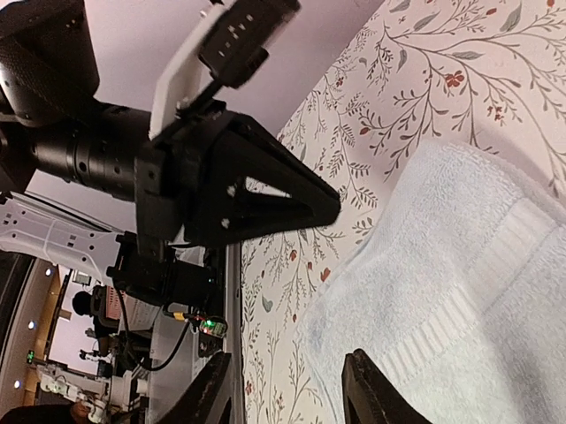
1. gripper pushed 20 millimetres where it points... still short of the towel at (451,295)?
yep
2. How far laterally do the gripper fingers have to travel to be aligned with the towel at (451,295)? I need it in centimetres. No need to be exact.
From here, 8 centimetres to the right.
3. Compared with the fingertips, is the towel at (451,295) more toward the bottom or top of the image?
The towel at (451,295) is nearer the top of the image than the fingertips.
